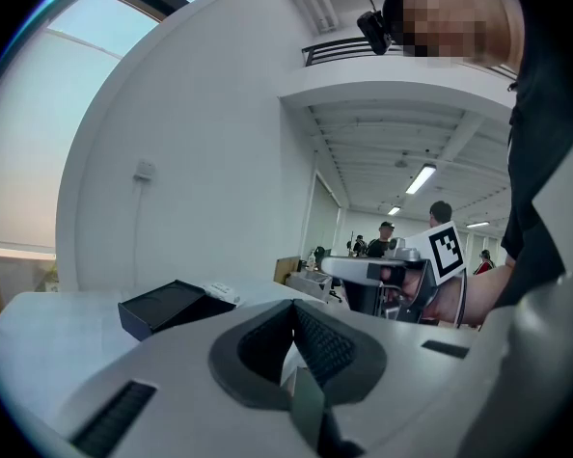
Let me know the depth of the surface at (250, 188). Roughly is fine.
Approximately 1.14 m
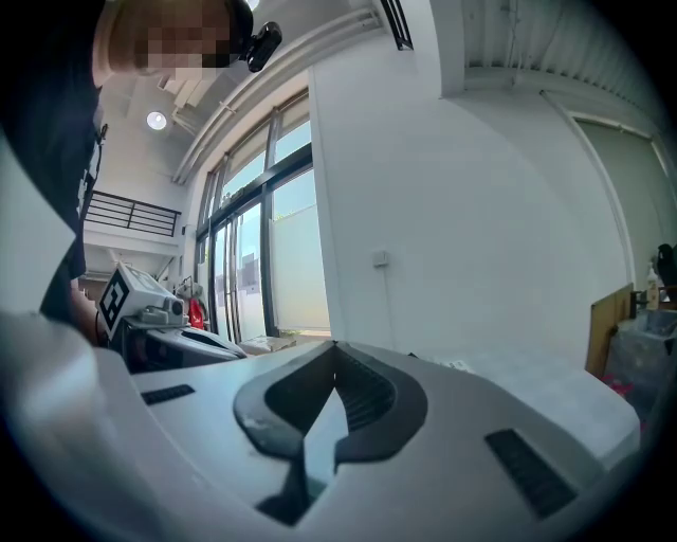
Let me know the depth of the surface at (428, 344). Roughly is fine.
Approximately 0.74 m
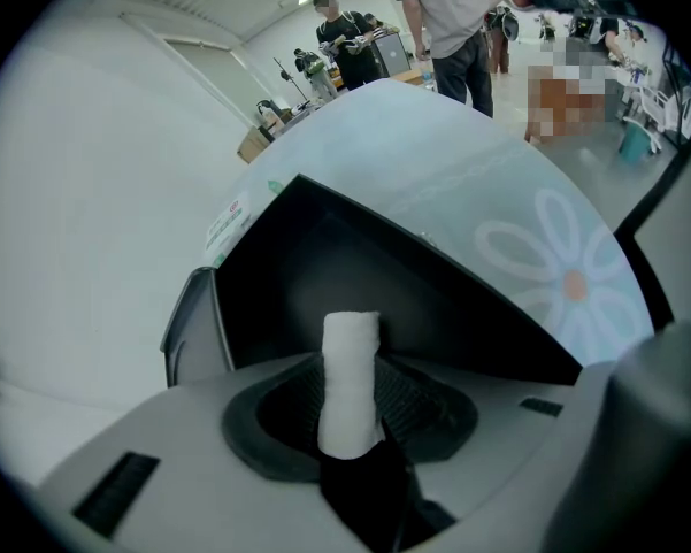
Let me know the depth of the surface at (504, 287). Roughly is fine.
Approximately 0.09 m
